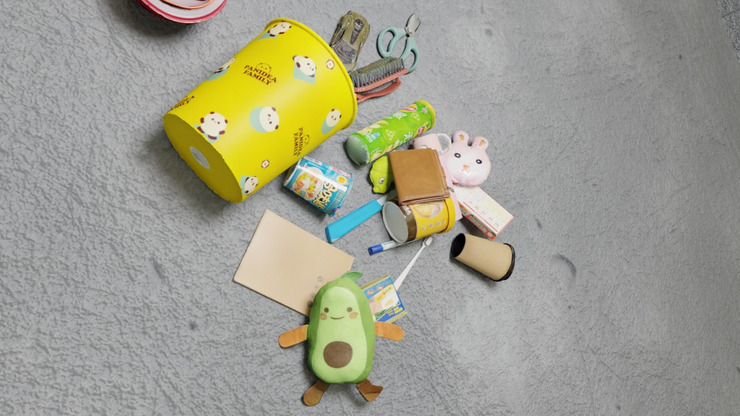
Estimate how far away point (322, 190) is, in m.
0.96
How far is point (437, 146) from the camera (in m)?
1.14
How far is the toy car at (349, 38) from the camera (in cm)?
114.2
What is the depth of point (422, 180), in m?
1.06
